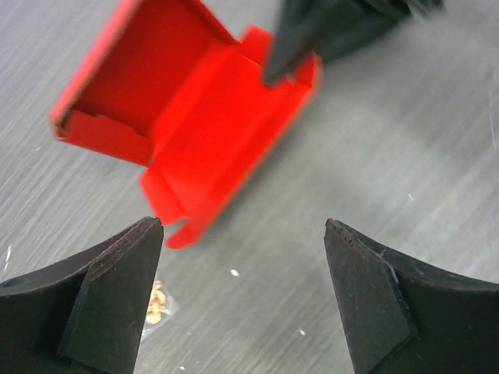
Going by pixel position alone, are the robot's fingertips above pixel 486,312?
yes
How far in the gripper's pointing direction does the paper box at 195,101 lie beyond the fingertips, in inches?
5.2 inches
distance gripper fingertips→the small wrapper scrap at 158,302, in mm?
136 millimetres
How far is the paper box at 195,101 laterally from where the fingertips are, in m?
0.040 metres to the left
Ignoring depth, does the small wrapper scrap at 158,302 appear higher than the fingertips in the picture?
no
